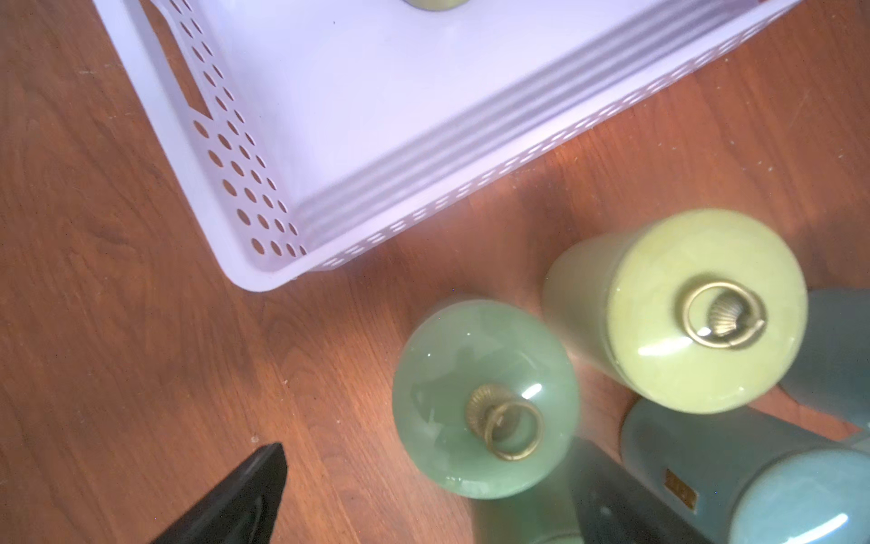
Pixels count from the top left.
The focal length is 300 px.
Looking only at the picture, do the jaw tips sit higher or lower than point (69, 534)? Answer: In the picture, the jaw tips appear higher than point (69, 534).
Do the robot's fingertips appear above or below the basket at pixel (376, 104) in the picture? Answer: The robot's fingertips appear below the basket at pixel (376, 104) in the picture.
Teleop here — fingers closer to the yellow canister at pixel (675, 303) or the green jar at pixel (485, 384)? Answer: It would be the green jar.
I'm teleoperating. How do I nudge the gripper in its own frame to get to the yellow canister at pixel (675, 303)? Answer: Move the gripper 9.5 cm to the right, 2.8 cm up and 3.8 cm forward.
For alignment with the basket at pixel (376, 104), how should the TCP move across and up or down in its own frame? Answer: Aligning the claw with the basket at pixel (376, 104) in the gripper's frame takes 3.6 cm to the left and 9.4 cm up.
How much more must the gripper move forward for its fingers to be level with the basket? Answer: Approx. 17.7 cm.
